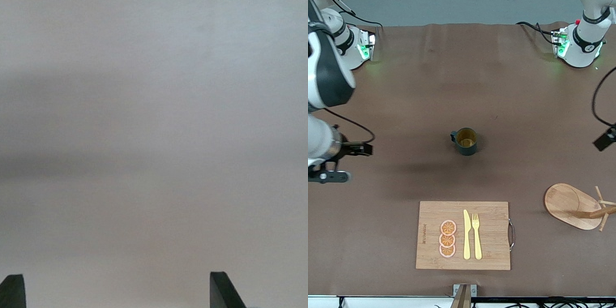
What's the camera depth reading for pixel 298,187, in millimetres?
Answer: 460
what is distance of pixel 254,61 to the camera
(in millimetres)
Answer: 403
Estimate the true distance between pixel 263,63 and pixel 156,101. (in millimetres)
Answer: 143
Compare pixel 170,238 with pixel 156,101: which one is closer to the camera?
Answer: pixel 156,101
Let me know the depth of pixel 145,284. (in millimetres)
Answer: 493
